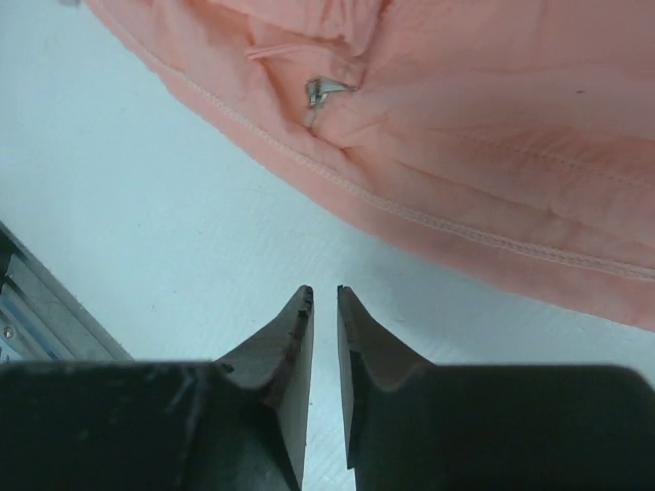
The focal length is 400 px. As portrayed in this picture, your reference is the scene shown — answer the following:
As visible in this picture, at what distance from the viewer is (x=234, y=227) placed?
0.704 feet

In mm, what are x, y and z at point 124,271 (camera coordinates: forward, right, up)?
(254, -132, -15)

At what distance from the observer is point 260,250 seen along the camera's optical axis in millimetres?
210

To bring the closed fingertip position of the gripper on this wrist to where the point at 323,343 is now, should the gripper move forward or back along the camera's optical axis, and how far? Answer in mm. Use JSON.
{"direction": "forward", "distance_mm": 52}

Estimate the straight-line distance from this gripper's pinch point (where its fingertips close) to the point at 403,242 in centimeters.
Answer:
4.7

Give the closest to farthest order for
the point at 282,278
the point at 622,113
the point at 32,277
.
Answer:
the point at 622,113 < the point at 282,278 < the point at 32,277

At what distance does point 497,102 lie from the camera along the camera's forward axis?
15.1 cm

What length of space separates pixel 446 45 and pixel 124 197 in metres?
0.201

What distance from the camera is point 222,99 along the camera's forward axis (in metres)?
0.189

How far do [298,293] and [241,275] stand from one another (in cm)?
9.0

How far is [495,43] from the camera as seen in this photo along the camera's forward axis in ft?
0.488

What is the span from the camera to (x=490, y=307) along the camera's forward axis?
0.166 metres

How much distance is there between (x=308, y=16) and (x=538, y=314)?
156 mm

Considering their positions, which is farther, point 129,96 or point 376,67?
point 129,96

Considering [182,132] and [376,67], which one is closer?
[376,67]

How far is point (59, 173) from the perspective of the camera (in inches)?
10.55

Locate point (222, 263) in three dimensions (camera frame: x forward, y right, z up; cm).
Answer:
(22.1, -5.9, -0.8)

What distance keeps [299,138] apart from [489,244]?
0.097 metres

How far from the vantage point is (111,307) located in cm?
26.5

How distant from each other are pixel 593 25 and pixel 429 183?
0.076 meters

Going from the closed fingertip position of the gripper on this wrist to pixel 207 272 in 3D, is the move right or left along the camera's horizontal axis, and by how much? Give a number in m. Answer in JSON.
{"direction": "left", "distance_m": 0.068}

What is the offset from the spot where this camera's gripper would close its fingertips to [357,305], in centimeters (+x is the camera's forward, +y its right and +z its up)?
(-2.7, 1.0, 0.0)

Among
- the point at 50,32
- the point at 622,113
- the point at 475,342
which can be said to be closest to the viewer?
the point at 622,113

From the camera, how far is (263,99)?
179 mm

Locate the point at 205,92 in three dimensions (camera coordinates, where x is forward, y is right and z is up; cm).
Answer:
(19.2, -6.0, 7.6)

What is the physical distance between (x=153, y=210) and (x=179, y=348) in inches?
3.37

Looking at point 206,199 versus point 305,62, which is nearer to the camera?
point 305,62
